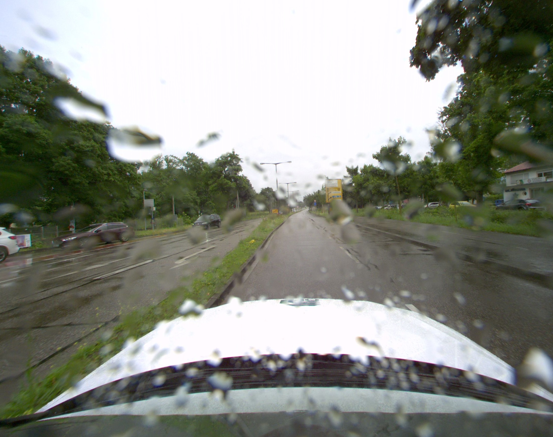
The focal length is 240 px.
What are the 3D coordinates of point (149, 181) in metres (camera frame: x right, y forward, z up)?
(-30.14, 59.77, 8.92)

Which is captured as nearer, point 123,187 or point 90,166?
point 90,166

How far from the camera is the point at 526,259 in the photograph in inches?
206

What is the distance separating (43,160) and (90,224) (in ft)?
38.6

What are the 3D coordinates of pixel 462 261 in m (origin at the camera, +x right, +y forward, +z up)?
(4.90, 5.97, -1.12)

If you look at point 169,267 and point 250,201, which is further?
point 250,201

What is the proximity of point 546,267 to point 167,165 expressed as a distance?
73.7 m

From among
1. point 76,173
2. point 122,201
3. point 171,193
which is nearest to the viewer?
point 76,173

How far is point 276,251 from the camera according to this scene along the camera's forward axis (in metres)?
8.62

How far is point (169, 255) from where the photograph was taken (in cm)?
934

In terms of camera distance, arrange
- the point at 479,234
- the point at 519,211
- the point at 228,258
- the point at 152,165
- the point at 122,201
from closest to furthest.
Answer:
the point at 228,258
the point at 479,234
the point at 519,211
the point at 122,201
the point at 152,165

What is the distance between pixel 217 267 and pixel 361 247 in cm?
553

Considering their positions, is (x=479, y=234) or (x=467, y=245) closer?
(x=467, y=245)

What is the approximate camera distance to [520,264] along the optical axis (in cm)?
490

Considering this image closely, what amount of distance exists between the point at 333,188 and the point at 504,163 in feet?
82.0

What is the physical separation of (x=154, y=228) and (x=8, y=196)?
13358 millimetres

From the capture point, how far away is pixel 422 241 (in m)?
9.04

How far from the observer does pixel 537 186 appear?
2747 cm

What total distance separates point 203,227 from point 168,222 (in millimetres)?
8538

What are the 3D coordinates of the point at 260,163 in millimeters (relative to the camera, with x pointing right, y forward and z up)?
(-2694, 43055, 9824)

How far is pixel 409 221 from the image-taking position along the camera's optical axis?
1802 cm

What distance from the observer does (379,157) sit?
23.2m

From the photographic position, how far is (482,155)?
73.7ft
